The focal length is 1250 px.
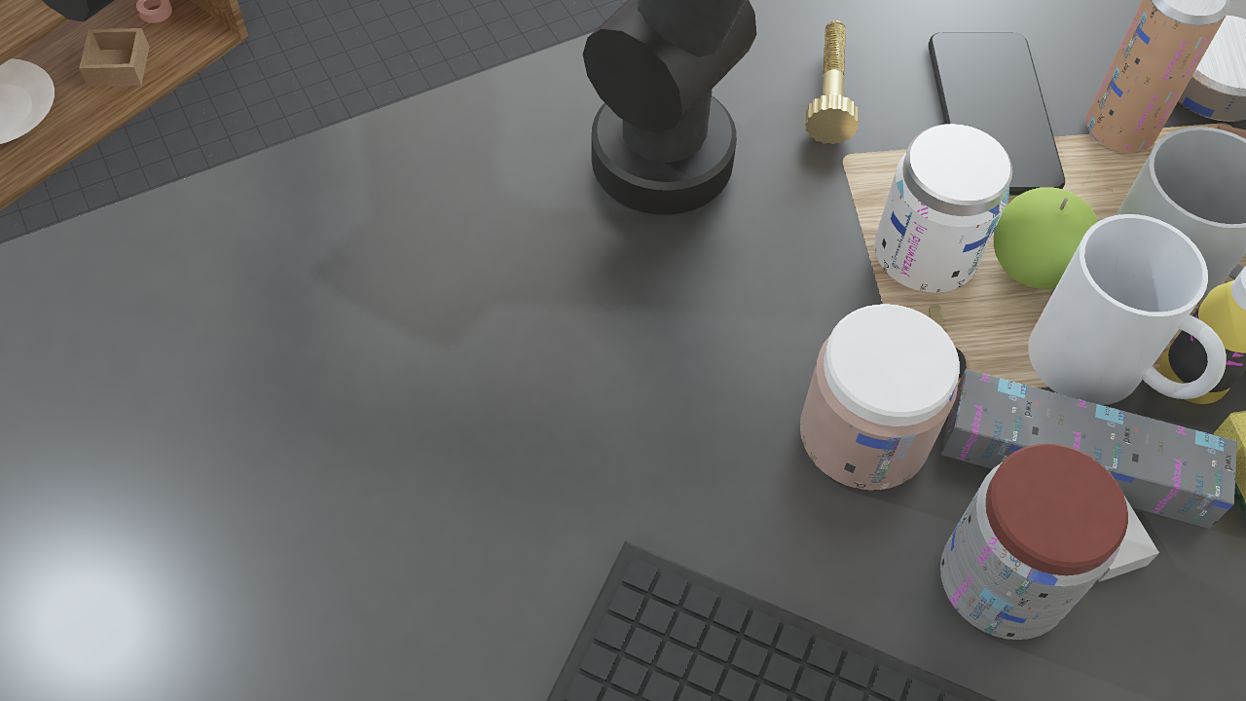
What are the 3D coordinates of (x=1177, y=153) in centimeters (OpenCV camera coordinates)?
(37.5, -13.3, 84.5)

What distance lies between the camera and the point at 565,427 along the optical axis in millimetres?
796

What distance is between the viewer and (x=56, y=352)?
2.683 feet

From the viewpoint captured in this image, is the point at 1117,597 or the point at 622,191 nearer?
the point at 1117,597

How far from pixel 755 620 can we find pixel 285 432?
0.32 m

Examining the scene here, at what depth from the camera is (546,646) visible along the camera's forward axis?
2.359 feet

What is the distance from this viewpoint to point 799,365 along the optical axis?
32.44 inches

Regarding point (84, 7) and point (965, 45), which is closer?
point (84, 7)

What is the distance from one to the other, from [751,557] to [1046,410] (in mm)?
203

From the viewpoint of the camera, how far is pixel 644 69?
780mm

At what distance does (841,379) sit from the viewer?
2.324ft

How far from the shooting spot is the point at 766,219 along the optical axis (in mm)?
889

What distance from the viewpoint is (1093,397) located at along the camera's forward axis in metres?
0.80

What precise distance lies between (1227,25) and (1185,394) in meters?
0.35

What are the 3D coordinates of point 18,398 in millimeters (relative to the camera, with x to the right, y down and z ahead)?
(-386, 31, 799)

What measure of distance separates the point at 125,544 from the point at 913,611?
0.47 m

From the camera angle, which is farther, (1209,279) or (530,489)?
(1209,279)
